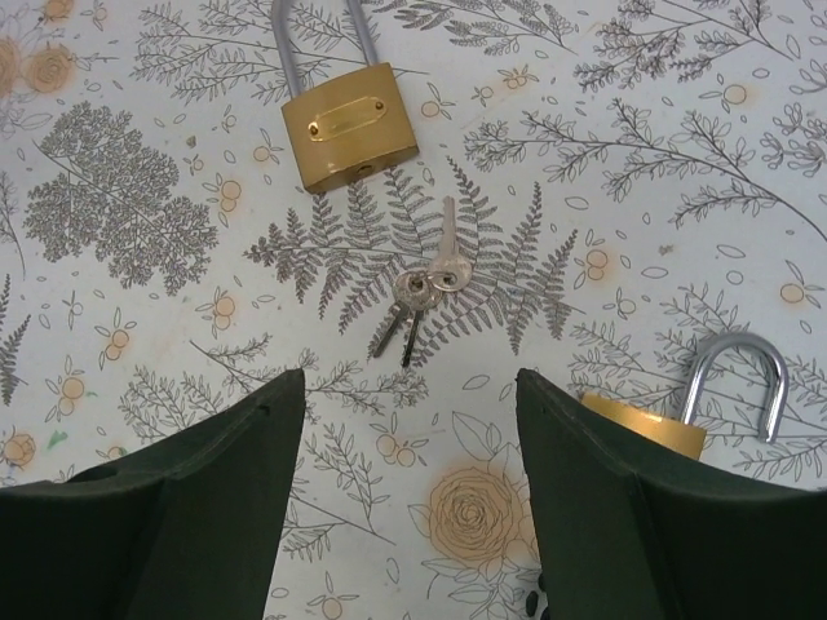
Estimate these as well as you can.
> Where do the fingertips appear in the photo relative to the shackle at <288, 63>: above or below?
below
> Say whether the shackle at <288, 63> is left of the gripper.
yes
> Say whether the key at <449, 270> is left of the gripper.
no
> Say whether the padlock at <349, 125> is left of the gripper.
yes
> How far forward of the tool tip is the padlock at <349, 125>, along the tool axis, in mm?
135 mm
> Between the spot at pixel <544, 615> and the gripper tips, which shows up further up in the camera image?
the gripper tips
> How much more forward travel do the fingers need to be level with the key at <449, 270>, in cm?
8.4 cm
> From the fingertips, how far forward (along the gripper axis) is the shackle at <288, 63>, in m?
0.182 m
